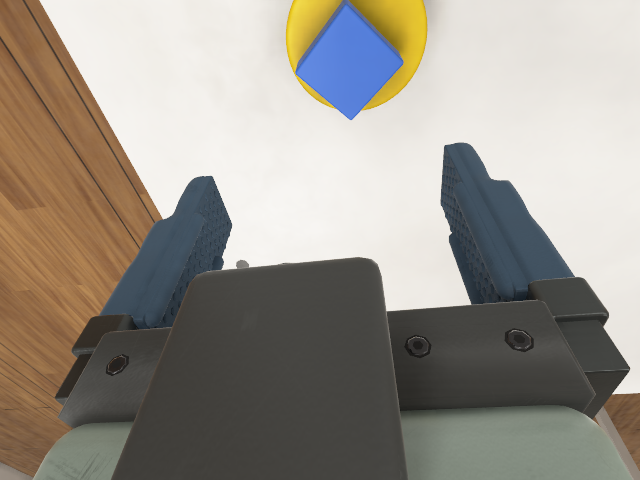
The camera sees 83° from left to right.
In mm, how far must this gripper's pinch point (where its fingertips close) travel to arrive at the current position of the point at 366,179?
289

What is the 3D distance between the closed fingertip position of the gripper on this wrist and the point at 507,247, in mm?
80

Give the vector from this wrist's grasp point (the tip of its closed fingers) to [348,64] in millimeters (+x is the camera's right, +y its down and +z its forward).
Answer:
(16, -99, 94)

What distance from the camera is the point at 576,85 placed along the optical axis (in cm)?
35.8

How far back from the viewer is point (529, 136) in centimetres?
39.4

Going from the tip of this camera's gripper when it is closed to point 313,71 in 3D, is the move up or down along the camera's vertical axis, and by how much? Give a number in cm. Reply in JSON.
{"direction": "up", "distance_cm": 9.6}

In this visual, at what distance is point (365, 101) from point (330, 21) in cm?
5.7

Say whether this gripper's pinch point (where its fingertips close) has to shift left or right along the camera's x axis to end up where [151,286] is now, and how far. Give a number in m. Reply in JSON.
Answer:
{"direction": "left", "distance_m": 0.053}

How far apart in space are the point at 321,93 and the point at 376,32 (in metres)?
0.05

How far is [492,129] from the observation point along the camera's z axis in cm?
39.0

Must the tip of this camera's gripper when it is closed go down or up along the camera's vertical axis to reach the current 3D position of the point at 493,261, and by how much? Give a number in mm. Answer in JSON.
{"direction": "down", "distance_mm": 28}

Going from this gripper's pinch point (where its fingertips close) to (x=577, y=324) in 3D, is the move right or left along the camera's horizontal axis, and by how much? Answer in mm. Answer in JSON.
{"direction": "right", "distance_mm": 51}

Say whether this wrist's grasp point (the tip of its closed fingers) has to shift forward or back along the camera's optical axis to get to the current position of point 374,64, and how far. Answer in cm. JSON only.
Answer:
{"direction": "forward", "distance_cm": 9.4}

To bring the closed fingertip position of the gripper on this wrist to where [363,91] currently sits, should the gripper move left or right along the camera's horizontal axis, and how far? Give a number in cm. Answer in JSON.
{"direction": "right", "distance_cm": 2.8}

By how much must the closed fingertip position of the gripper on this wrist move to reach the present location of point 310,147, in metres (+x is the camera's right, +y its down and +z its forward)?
(-0.014, -0.083, 0.254)

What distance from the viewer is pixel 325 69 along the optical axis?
9.98 inches

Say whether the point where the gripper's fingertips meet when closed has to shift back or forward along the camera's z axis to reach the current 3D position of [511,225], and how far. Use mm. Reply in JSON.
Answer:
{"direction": "back", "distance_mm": 56}

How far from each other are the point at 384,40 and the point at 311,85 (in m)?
0.06

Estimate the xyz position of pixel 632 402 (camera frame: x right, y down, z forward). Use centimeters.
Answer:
(200.9, 104.5, 232.6)

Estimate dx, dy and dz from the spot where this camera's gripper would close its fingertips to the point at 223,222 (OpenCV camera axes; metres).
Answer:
(-0.046, 0.015, 0.004)
